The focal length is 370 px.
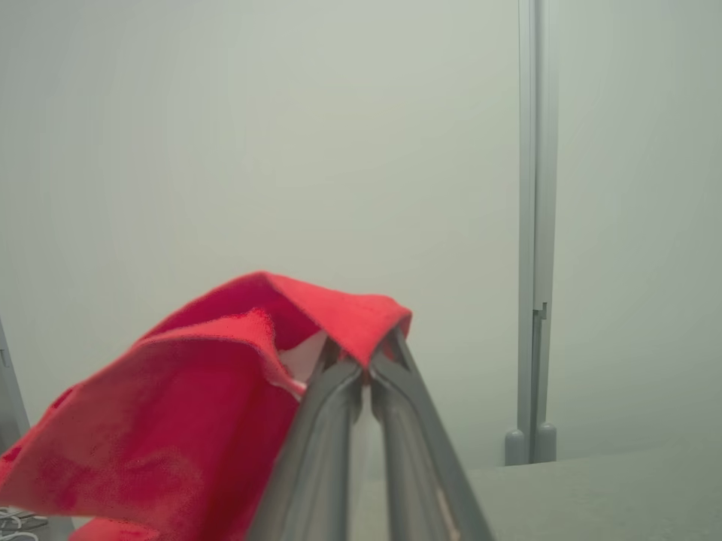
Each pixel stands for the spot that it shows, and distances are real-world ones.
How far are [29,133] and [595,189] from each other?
99.1 centimetres

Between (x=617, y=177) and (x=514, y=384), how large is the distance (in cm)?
44.1

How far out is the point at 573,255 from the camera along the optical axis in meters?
0.689

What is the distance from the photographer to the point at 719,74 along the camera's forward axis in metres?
0.628

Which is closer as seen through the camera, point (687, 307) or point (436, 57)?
point (436, 57)

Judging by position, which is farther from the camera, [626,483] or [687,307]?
[687,307]

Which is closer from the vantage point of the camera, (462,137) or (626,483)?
(626,483)

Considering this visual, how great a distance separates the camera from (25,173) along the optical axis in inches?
24.76

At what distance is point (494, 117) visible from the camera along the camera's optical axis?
0.644 m

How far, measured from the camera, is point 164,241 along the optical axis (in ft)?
2.159

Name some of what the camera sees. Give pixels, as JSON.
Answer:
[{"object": "garment", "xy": [177, 406]}]

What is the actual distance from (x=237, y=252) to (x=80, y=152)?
0.303 m

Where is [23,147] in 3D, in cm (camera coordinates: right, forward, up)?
(-56.3, 62.1, 20.6)

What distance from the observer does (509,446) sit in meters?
0.738

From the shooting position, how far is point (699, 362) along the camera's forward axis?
2.357 ft

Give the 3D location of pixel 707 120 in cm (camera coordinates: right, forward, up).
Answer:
(64.1, 64.2, 27.9)

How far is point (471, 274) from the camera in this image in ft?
2.253

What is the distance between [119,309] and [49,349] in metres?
0.161
